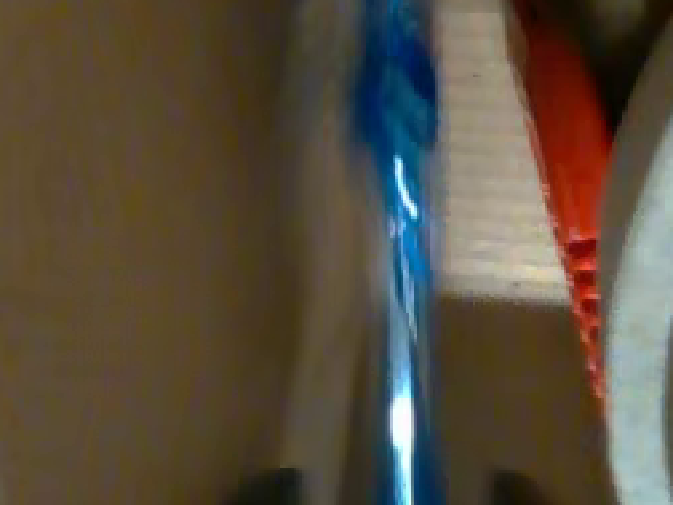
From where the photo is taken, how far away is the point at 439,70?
133 mm

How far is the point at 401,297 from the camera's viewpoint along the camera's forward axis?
5.99 inches

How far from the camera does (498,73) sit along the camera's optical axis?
130 millimetres

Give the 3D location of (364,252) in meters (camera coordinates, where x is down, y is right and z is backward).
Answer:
(0.000, 0.005, -0.150)

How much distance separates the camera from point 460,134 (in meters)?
0.136

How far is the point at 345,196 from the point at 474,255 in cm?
2.4

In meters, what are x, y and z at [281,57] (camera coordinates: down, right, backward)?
(-0.031, -0.008, -0.138)

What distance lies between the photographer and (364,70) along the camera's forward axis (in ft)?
0.445

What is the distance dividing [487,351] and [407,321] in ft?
0.049

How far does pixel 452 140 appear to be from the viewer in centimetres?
13.7

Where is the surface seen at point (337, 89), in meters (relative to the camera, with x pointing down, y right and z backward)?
(-0.026, 0.001, -0.138)

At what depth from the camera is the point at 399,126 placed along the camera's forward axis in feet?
0.454

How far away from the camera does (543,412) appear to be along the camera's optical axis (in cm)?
15.5

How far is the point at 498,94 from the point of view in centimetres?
13.1
